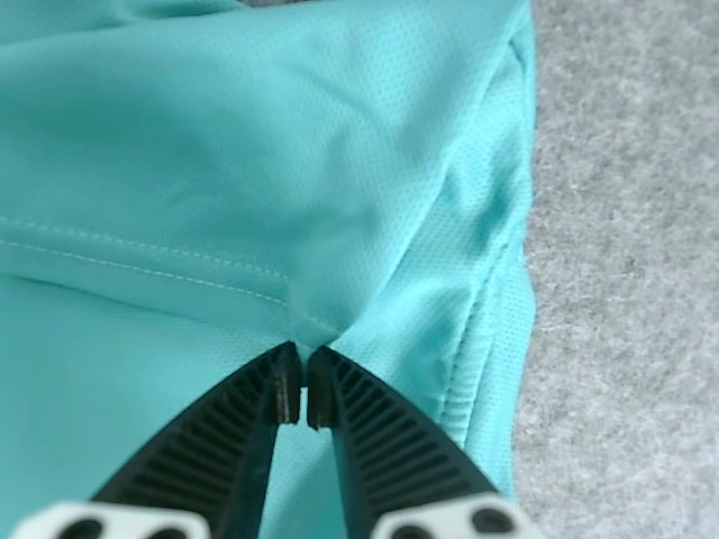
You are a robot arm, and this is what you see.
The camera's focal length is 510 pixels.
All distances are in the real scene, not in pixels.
| direct distance pixel (176, 177)–pixel (488, 155) | 8 centimetres |
| pixel (488, 155) distance from lens | 12 centimetres |
| pixel (673, 413) minus pixel (384, 485) depth | 6 centimetres |
